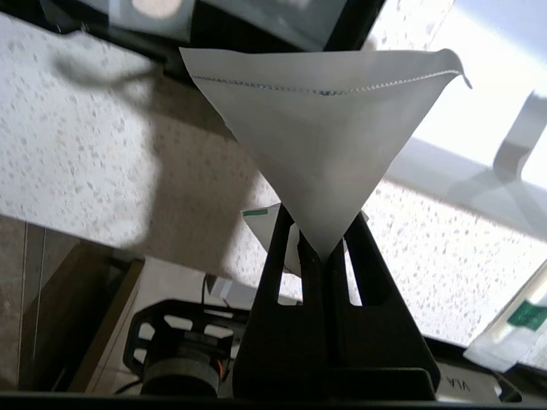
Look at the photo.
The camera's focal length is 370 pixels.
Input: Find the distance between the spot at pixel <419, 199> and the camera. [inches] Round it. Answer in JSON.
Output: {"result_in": 10}
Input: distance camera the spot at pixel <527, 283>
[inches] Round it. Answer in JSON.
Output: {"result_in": 12}
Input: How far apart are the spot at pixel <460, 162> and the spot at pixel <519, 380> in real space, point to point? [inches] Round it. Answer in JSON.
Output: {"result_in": 15}
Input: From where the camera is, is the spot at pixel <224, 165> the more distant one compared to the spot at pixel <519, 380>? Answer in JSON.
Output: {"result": false}
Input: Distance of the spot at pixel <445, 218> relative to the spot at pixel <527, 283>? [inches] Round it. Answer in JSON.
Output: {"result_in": 4}
